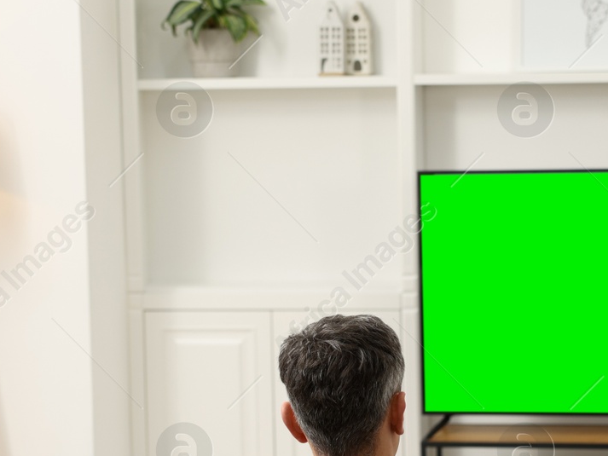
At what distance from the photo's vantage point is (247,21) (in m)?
3.99

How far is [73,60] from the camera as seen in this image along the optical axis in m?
3.62

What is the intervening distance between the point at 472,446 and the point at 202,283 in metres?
1.11

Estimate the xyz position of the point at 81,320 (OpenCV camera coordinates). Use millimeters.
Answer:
(-669, 281, 3666)

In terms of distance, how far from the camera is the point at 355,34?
3928mm

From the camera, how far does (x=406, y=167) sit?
3771mm

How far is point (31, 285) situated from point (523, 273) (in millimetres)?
1482

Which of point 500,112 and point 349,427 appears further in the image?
point 500,112

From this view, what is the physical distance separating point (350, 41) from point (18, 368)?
4.82 feet

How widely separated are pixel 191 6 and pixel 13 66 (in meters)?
0.67

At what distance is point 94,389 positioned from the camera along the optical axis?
3.69m

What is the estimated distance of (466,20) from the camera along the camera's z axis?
3.93 metres

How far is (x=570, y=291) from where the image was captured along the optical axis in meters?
3.56

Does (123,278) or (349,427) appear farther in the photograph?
(123,278)

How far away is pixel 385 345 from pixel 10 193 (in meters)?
2.28

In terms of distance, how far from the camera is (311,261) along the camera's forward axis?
4.08 m

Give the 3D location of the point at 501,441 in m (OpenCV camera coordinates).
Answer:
(0.59, 0.64, 3.59)

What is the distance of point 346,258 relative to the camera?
4.05 m

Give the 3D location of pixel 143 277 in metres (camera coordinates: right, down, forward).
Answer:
(-0.53, 0.16, 4.00)

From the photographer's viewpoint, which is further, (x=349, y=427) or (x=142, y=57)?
(x=142, y=57)

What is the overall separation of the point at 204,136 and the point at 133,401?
91cm
